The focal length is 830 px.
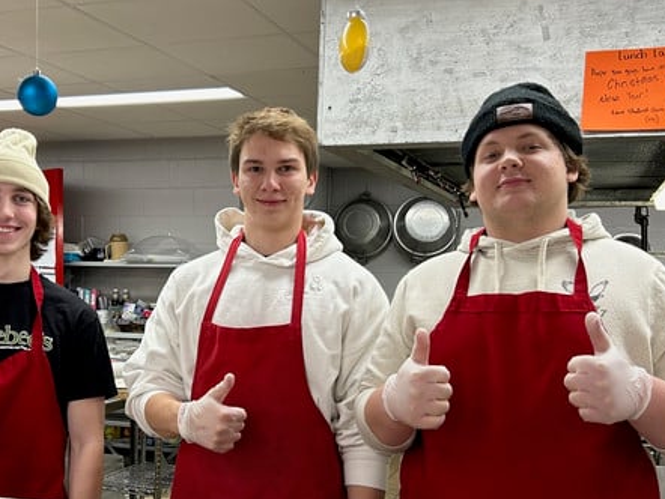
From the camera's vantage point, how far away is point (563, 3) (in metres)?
3.09

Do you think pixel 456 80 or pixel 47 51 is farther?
pixel 47 51

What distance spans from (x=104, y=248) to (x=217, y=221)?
5288 mm

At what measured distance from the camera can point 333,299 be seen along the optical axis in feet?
6.64

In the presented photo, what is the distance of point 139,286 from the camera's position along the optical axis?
7432 millimetres

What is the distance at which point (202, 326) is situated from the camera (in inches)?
80.9

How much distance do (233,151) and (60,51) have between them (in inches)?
107

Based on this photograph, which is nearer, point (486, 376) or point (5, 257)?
point (486, 376)

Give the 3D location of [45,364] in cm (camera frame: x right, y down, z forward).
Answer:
(-68, 27, 191)

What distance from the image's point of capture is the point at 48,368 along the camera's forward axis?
1914 mm

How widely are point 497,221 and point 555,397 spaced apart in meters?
0.37

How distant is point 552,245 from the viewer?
5.70ft

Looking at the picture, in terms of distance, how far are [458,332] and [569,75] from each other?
167cm

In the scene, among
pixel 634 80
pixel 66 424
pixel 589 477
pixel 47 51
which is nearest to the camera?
pixel 589 477

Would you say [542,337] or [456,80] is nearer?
[542,337]

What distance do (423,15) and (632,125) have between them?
0.84 meters

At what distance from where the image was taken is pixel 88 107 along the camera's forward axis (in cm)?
584

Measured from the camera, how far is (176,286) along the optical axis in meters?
2.14

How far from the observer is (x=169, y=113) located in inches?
240

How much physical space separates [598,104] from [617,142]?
0.59ft

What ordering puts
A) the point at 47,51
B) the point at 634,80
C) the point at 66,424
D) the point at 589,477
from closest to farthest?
the point at 589,477 → the point at 66,424 → the point at 634,80 → the point at 47,51

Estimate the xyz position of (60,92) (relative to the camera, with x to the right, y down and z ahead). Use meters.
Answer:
(-1.76, -1.02, 5.34)

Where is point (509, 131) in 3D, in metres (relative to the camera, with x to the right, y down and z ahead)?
(0.33, -0.22, 1.66)
